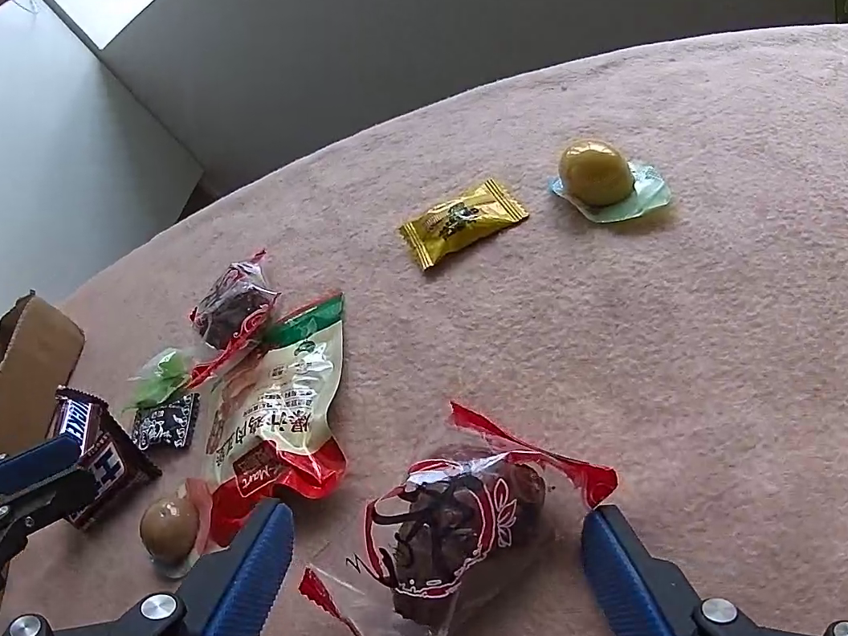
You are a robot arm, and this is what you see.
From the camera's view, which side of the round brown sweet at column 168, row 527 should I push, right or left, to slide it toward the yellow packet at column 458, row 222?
Left.
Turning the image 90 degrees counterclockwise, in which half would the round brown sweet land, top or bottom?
Bottom.
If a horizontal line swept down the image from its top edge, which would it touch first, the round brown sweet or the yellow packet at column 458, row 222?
The yellow packet.
